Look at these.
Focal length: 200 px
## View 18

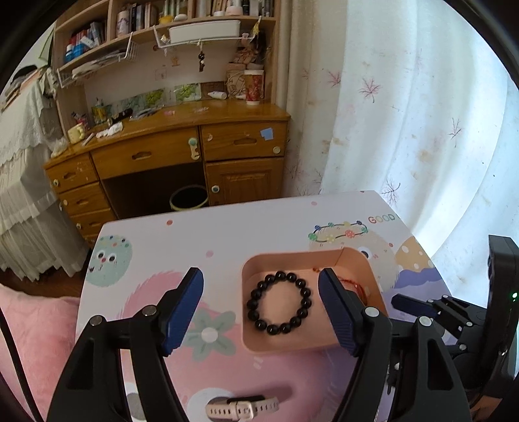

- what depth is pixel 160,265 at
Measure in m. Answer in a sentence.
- From the lens, pixel 160,265 is about 0.286 metres away.
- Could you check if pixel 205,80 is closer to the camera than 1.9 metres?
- yes
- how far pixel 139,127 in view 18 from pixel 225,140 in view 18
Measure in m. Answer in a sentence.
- Measured in 3D, the distance from pixel 139,127 in view 18 to pixel 225,140 in view 18 is 0.366 metres.
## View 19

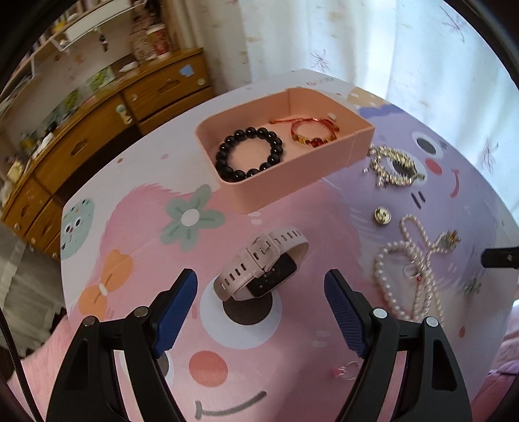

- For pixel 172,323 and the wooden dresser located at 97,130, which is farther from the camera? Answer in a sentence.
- When pixel 172,323 and the wooden dresser located at 97,130 are compared by camera distance, the farther is the wooden dresser located at 97,130.
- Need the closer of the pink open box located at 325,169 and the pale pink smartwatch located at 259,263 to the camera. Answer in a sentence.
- Between the pink open box located at 325,169 and the pale pink smartwatch located at 259,263, the one more in the foreground is the pale pink smartwatch.
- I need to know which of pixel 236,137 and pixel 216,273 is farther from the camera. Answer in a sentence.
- Measured from the camera, the farther of pixel 236,137 and pixel 216,273 is pixel 236,137.
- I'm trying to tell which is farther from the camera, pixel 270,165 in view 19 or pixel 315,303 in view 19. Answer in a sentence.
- Of the two, pixel 270,165 in view 19 and pixel 315,303 in view 19, the farther is pixel 270,165 in view 19.
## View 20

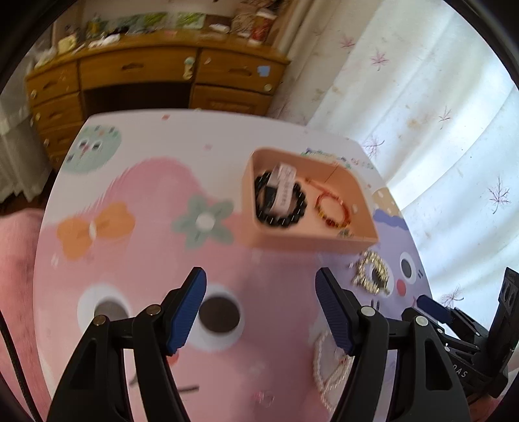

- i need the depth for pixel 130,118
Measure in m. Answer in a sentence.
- The depth of pixel 130,118 is 0.269 metres.
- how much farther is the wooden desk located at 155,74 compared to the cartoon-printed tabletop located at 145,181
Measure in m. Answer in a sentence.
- Taking the cartoon-printed tabletop located at 145,181 as the reference, the wooden desk located at 155,74 is farther away by 0.293 metres.
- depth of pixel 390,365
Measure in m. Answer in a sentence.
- The distance from the camera to pixel 390,365 is 0.192 metres.
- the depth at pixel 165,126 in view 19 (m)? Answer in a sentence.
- The distance from the camera to pixel 165,126 in view 19 is 0.319 metres.
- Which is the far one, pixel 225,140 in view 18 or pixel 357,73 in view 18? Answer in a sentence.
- Ranking pixel 225,140 in view 18 and pixel 357,73 in view 18 by depth, the farther comes out as pixel 225,140 in view 18.
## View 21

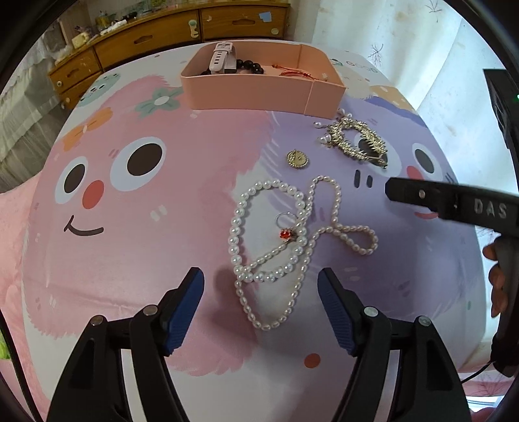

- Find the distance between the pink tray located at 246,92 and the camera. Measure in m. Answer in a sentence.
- Seen from the camera, the pink tray located at 246,92 lies at a depth of 0.179 metres.
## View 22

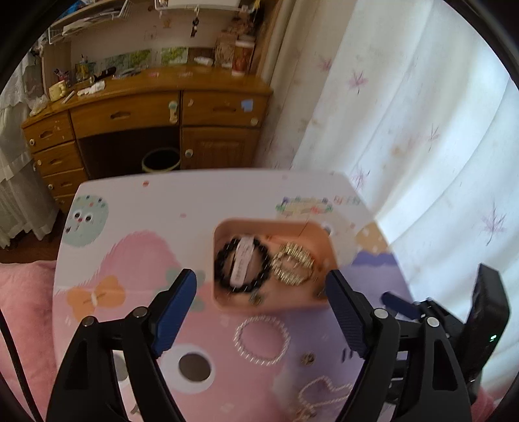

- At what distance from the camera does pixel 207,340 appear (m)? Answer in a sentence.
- Relative to the camera, pixel 207,340 sits at a depth of 0.215 metres.
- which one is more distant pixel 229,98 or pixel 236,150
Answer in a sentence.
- Of the pair pixel 229,98 and pixel 236,150, the one farther out is pixel 236,150.
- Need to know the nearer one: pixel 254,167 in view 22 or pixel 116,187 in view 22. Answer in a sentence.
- Depth-wise, of pixel 254,167 in view 22 and pixel 116,187 in view 22, the nearer is pixel 116,187 in view 22.
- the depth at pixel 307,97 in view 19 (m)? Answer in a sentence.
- The range from the camera to pixel 307,97 in view 19 is 0.242 metres.
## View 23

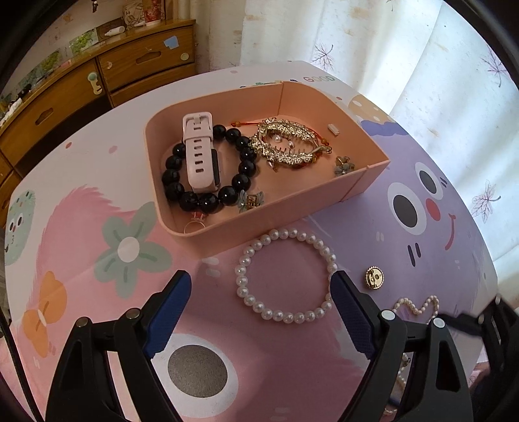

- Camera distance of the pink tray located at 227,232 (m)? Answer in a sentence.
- The pink tray located at 227,232 appears at a camera distance of 0.114 metres.
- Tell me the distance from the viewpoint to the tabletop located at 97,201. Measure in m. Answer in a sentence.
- Measured from the camera, the tabletop located at 97,201 is 0.145 metres away.
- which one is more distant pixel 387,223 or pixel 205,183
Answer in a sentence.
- For pixel 387,223 versus pixel 205,183, the deeper object is pixel 387,223.
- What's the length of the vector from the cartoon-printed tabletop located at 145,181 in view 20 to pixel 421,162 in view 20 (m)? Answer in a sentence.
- The direct distance between the cartoon-printed tabletop located at 145,181 in view 20 and pixel 421,162 in view 20 works out to 0.523 metres.
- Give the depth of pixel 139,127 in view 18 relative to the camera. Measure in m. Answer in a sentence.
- The distance between the lens and pixel 139,127 in view 18 is 0.627 metres.
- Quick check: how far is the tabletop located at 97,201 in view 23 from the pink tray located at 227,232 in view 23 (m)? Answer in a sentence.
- The tabletop located at 97,201 in view 23 and the pink tray located at 227,232 in view 23 are 0.142 metres apart.
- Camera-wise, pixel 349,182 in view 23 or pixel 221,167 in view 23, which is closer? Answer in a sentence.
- Of pixel 349,182 in view 23 and pixel 221,167 in view 23, the lower depth value goes to pixel 349,182 in view 23.
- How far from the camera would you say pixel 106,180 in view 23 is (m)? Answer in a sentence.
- Measured from the camera, pixel 106,180 in view 23 is 0.156 metres away.
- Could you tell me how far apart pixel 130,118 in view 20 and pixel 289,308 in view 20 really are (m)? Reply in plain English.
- Straight-line distance, pixel 130,118 in view 20 to pixel 289,308 in view 20: 0.388 metres.
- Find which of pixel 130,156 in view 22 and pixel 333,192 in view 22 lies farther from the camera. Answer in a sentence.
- Of pixel 130,156 in view 22 and pixel 333,192 in view 22, the more remote from the camera is pixel 130,156 in view 22.
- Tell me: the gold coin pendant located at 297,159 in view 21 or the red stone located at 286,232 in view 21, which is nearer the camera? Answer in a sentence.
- Of the gold coin pendant located at 297,159 in view 21 and the red stone located at 286,232 in view 21, nearest the camera position is the red stone.
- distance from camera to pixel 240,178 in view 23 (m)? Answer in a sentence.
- Pixel 240,178 in view 23 sits 0.153 metres from the camera.
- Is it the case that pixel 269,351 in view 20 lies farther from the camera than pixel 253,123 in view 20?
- no
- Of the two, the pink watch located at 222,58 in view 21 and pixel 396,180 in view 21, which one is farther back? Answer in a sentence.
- Between the pink watch located at 222,58 in view 21 and pixel 396,180 in view 21, the object deeper in the scene is the pink watch located at 222,58 in view 21.
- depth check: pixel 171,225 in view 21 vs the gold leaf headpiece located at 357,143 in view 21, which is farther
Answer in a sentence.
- Of the two, pixel 171,225 in view 21 and the gold leaf headpiece located at 357,143 in view 21, the farther is the gold leaf headpiece located at 357,143 in view 21.
